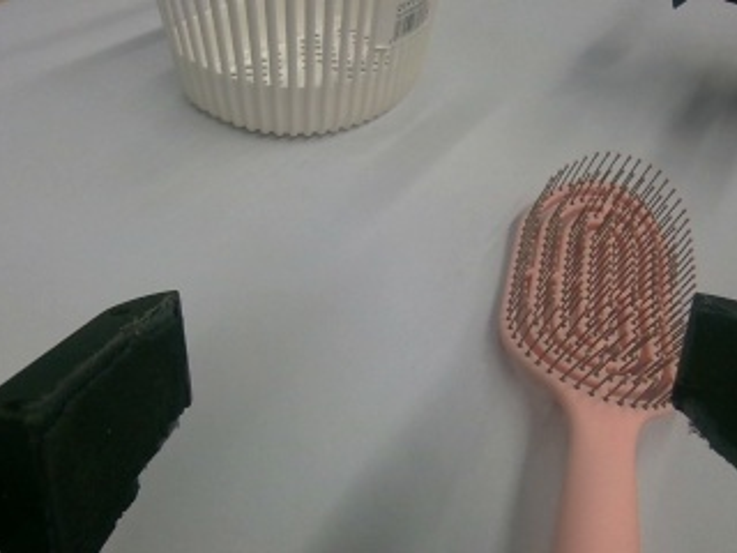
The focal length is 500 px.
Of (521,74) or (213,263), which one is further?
(521,74)

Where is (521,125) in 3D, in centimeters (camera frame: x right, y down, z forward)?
(9.1, -9.0, 29.5)

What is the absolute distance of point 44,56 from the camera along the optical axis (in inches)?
11.30

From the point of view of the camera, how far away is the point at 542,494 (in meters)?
0.161

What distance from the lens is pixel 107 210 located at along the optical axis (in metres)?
0.218

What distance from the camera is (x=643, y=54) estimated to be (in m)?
0.373

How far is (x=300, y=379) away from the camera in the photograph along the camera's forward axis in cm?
17.8

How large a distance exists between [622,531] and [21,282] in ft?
0.719

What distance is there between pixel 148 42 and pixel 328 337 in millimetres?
234

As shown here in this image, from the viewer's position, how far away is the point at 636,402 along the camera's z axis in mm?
163

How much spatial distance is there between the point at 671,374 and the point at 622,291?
40 mm

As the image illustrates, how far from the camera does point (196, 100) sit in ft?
0.849

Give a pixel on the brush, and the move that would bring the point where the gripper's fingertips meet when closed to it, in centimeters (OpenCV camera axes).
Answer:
(602, 277), offset (8.4, -0.7, 9.3)

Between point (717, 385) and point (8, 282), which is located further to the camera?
point (8, 282)

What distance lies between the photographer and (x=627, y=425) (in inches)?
6.09

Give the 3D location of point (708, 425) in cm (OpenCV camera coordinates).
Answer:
(5.5, 2.4, 7.9)

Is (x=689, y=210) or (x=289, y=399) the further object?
(x=689, y=210)

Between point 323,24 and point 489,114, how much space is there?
127mm
